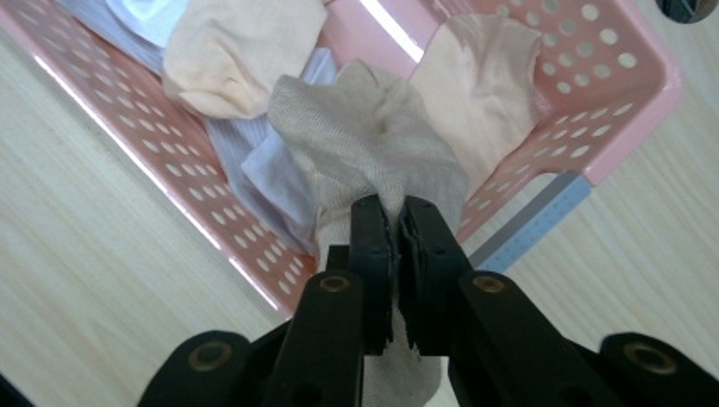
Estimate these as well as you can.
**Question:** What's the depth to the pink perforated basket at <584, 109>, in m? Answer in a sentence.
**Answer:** The camera is separated from the pink perforated basket at <584, 109> by 0.214 metres.

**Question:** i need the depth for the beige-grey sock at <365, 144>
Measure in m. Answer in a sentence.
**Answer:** From the viewpoint of this photo, the beige-grey sock at <365, 144> is 0.132 metres away.

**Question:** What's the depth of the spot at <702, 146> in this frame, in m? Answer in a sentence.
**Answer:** Seen from the camera, the spot at <702, 146> lies at a depth of 0.257 metres.

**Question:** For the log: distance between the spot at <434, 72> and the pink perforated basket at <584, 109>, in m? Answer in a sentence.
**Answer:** The real-world distance between the spot at <434, 72> and the pink perforated basket at <584, 109> is approximately 0.091 metres.

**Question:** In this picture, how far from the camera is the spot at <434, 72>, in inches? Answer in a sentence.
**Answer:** From the lens, the spot at <434, 72> is about 9.4 inches away.

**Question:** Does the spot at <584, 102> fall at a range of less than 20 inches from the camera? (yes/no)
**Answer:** yes

